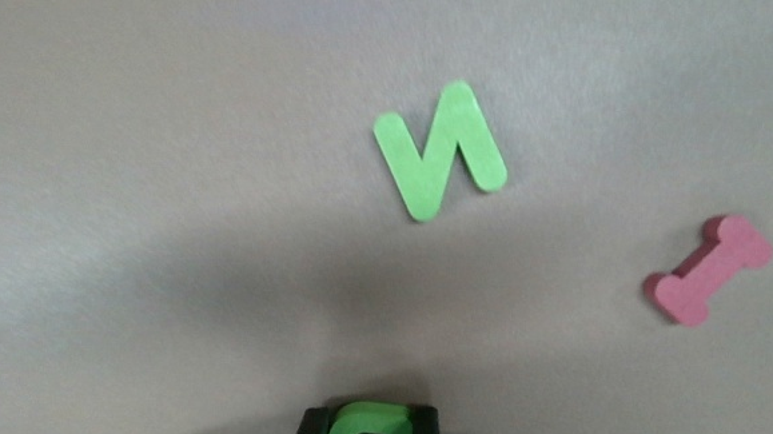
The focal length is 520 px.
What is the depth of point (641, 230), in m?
0.149
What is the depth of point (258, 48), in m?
0.148
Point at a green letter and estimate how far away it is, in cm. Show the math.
Position in the image: (459, 128)
Edge pixels: (391, 173), (489, 130)
Span in the image = √((489 - 391)² + (173 - 130)²) = 107 px
Physical span ≈ 2.9 cm
Distance = focal length × physical span / span in the image = 520 × 2.9 / 107 = 14.1 cm
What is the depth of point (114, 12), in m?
0.148
